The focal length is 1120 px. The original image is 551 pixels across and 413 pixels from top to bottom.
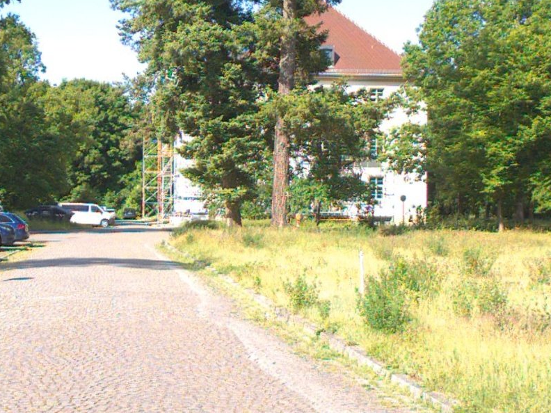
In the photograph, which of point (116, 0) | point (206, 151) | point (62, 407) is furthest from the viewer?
point (116, 0)

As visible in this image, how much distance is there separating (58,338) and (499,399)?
621 cm

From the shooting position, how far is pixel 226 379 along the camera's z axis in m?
10.3

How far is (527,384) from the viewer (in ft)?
29.6

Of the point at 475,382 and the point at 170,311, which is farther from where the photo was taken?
the point at 170,311

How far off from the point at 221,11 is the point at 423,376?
4792 centimetres

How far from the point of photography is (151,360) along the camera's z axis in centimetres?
1133

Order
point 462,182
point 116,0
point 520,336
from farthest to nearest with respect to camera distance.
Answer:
point 462,182, point 116,0, point 520,336

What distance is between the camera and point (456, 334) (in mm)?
11198

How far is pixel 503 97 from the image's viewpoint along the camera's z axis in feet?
197

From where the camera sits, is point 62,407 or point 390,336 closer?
point 62,407

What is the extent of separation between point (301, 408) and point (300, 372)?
2044 millimetres

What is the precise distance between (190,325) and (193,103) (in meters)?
42.8

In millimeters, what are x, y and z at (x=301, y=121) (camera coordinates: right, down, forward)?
(1116, -3602, 50066)

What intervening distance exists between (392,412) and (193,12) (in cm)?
4798

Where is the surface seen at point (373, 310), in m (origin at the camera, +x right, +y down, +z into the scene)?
(1.13, 1.16, 13.22)

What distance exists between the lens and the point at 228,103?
5605cm

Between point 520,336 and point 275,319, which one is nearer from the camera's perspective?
point 520,336

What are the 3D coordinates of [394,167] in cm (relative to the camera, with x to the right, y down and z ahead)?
(842, -261, 8106)

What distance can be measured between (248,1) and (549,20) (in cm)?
1654

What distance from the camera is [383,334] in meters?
12.6

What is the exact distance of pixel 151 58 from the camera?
57.1m

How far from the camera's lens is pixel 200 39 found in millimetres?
54597
